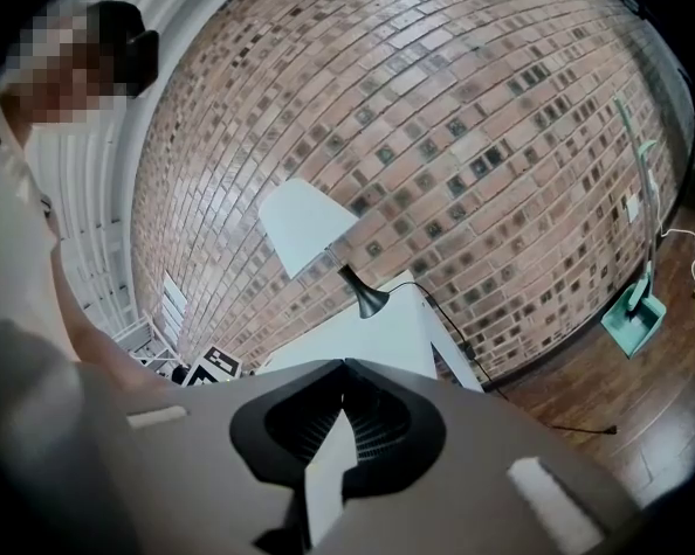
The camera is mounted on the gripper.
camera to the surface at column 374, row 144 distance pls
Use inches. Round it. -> 15 in.
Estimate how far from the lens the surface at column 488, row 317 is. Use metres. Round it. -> 0.49 m.
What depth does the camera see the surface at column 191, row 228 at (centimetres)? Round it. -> 68 cm.
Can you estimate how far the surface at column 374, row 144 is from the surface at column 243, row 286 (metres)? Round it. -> 0.74 m.
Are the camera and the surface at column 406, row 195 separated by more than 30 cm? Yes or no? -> Yes.
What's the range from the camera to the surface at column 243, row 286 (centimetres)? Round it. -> 72 cm.
